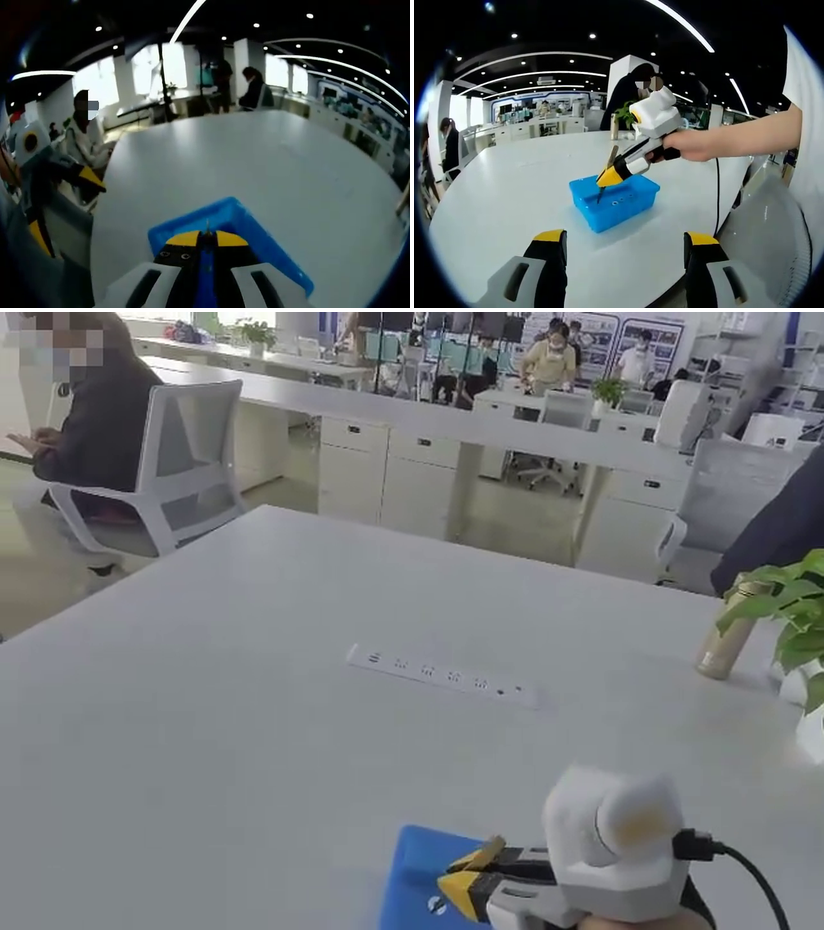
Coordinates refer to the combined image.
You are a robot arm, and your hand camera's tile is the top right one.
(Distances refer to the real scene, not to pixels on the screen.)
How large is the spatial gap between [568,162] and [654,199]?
37.9 cm

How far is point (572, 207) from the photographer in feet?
0.933

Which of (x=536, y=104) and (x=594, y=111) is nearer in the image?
(x=594, y=111)

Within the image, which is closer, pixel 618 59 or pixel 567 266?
pixel 567 266

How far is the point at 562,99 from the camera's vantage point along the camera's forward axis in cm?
412.8

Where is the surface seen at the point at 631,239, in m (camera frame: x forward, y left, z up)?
(0.222, -0.009, -0.132)

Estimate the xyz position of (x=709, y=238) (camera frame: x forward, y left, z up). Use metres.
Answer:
(0.082, -0.065, -0.057)

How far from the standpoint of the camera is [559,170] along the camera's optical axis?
1.440 feet

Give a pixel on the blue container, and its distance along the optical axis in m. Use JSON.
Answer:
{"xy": [606, 218], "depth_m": 0.221}

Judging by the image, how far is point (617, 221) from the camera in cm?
24.3

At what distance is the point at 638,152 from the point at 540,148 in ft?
2.259

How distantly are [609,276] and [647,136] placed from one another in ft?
0.811

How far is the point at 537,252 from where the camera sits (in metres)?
0.060

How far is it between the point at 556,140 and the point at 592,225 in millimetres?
796

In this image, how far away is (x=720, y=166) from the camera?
640 millimetres

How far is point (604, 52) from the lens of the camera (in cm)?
244.6

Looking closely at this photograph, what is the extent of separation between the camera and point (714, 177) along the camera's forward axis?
0.486 metres

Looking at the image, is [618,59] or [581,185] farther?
[618,59]
